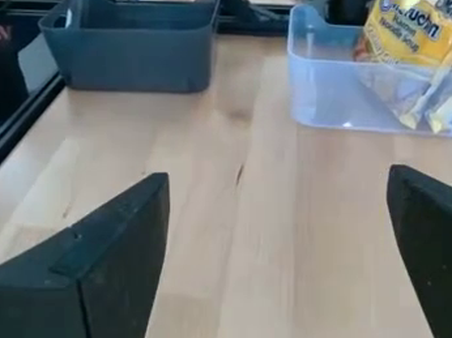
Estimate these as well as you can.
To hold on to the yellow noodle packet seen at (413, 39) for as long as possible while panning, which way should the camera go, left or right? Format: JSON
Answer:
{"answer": "right"}
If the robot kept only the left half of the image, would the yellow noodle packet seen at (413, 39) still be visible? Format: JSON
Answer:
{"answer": "no"}
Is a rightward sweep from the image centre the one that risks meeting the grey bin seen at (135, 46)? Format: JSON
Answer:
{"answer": "no"}
